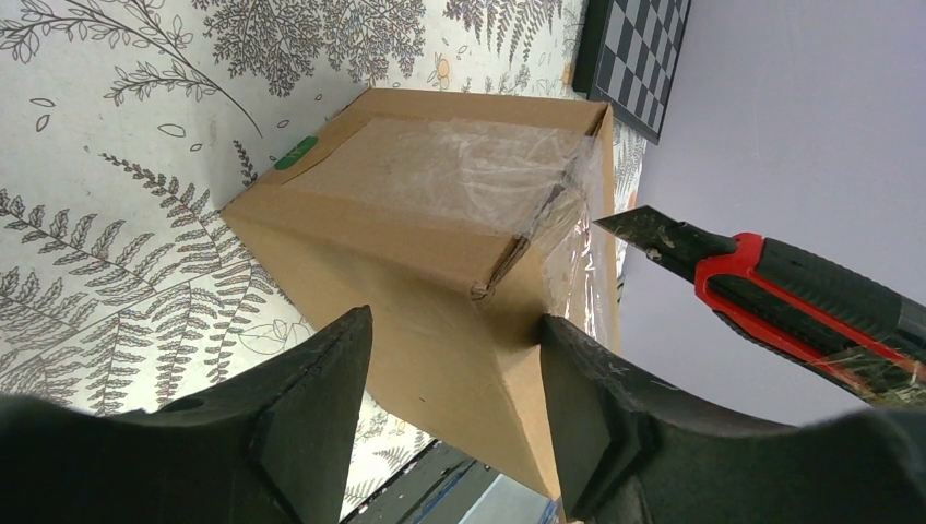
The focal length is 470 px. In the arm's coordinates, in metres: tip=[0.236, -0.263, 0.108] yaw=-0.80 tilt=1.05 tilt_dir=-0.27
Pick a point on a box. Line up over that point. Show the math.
Box: pixel (413, 217)
Where the gripper would land: (321, 278)
Offset right in the picture: about -0.003 m
Offset up in the picture: about 0.033 m
Picture right, in the arm's axes = (cos(yaw), sin(yaw)) = (cos(-0.80), sin(-0.80)) = (0.697, -0.717)
Picture up, in the arm's axes = (-sin(yaw), cos(yaw)) = (0.717, 0.697)
Move = offset right * picture right + offset up * picture up = -0.003 * (0.697, -0.717) + 0.033 * (0.717, 0.697) = (0.022, 0.025) m
Goal = tip + move = (0.236, -0.263) + (0.022, 0.025) = (0.258, -0.238) m
Distance to move = sqrt(0.022^2 + 0.025^2) = 0.033 m
Lined up before moving (within 0.02 m)? 0.033 >= 0.02, so no
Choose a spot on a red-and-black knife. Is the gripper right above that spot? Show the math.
Red-and-black knife: pixel (805, 308)
Where the gripper would land: (321, 278)
Offset right in the picture: about 0.031 m
Offset up in the picture: about 0.019 m, ignoring height (the point only appears below the landing spot because of the viewpoint)
Picture right, in the arm's axes = (cos(yaw), sin(yaw)) = (cos(-0.80), sin(-0.80)) = (0.697, -0.717)
Picture up, in the arm's axes = (-sin(yaw), cos(yaw)) = (0.717, 0.697)
Move = offset right * picture right + offset up * picture up = 0.031 * (0.697, -0.717) + 0.019 * (0.717, 0.697) = (0.035, -0.009) m
Goal = tip + move = (0.236, -0.263) + (0.035, -0.009) = (0.271, -0.272) m
Distance to move = sqrt(0.035^2 + (-0.009)^2) = 0.036 m
Lined up (within 0.02 m)? 0.036 >= 0.02, so no
